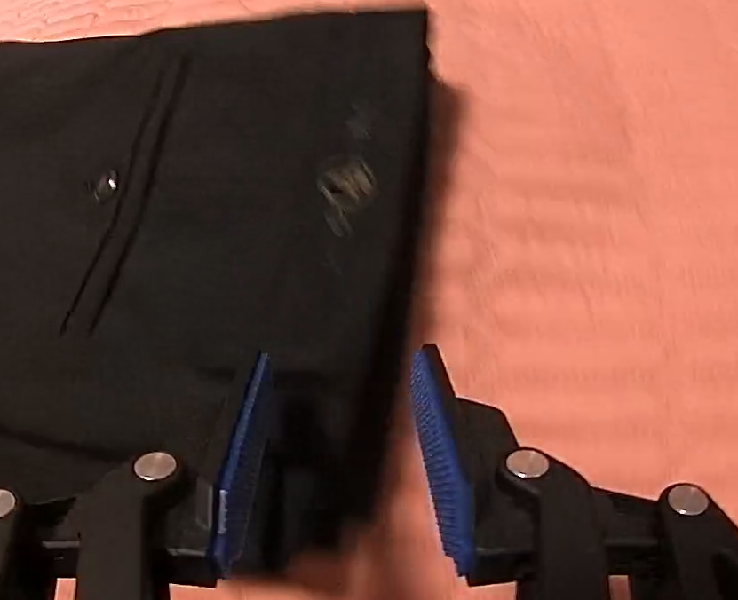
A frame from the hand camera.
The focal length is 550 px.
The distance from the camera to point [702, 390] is 134 millimetres.
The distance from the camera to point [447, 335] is 157 millimetres.
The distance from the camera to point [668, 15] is 193 millimetres.
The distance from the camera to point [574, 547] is 65 millimetres.
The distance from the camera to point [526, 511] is 76 millimetres.
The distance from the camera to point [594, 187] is 167 millimetres.
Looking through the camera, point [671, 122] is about 170 millimetres away.
